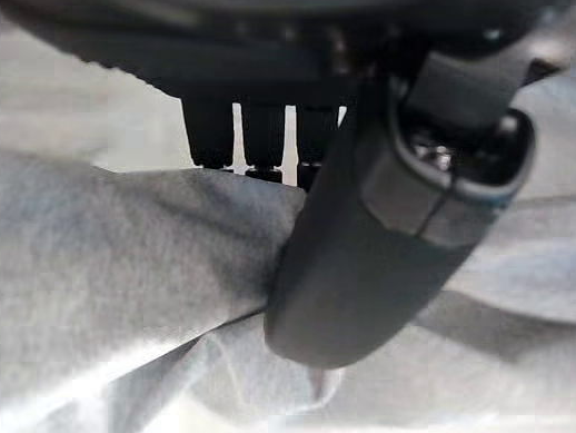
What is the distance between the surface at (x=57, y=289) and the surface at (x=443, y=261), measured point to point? Just about 8.3 centimetres.
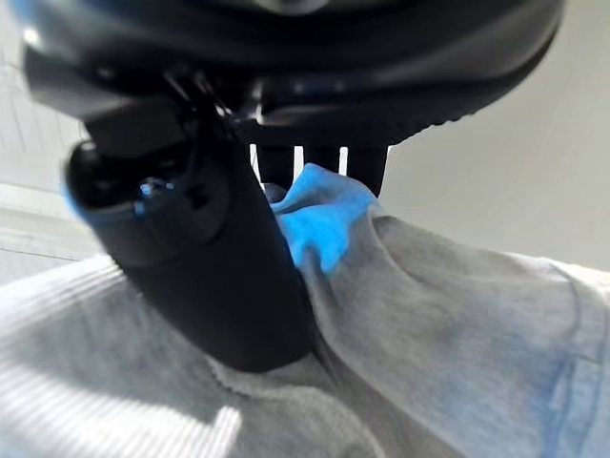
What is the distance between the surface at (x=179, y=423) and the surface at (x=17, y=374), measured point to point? Just about 3.5 centimetres.
